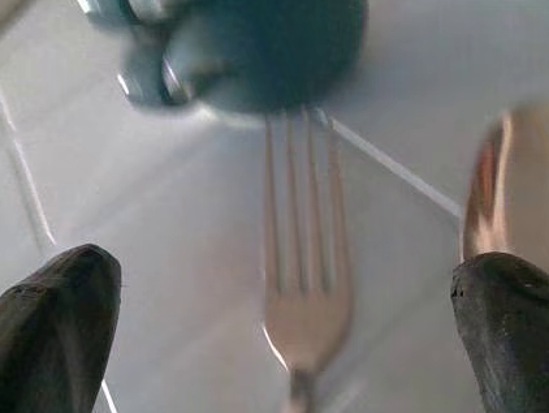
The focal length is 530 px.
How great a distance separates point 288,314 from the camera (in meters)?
0.135

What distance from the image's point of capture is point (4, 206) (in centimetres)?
21.8

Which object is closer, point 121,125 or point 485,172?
point 485,172

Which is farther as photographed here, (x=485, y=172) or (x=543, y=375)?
(x=485, y=172)

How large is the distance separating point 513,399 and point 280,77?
123 millimetres

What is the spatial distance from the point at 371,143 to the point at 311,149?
20 mm

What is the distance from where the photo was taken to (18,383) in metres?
0.061

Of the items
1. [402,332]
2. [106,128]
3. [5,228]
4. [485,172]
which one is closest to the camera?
[402,332]

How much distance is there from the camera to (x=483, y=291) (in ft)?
0.296

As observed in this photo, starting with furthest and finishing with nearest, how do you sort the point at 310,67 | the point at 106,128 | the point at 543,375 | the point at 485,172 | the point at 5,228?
the point at 106,128 → the point at 5,228 → the point at 310,67 → the point at 485,172 → the point at 543,375

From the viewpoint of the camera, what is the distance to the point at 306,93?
0.593ft

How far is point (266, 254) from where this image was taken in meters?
0.152

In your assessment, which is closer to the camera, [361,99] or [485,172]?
[485,172]

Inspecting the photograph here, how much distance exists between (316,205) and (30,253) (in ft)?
0.354

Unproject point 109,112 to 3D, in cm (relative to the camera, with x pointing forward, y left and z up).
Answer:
(24.9, 7.8, 4.4)

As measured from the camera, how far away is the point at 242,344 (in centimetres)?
13.2

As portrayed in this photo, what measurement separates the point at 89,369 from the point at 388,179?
10.6 centimetres

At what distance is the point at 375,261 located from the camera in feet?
0.453

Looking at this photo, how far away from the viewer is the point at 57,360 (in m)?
0.069

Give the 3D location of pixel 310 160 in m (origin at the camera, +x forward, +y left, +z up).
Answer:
(0.176, -0.011, 0.015)

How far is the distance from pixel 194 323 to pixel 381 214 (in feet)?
0.197

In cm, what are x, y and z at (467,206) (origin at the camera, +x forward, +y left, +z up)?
(14.0, -5.0, 0.0)

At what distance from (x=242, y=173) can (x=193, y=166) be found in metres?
0.023
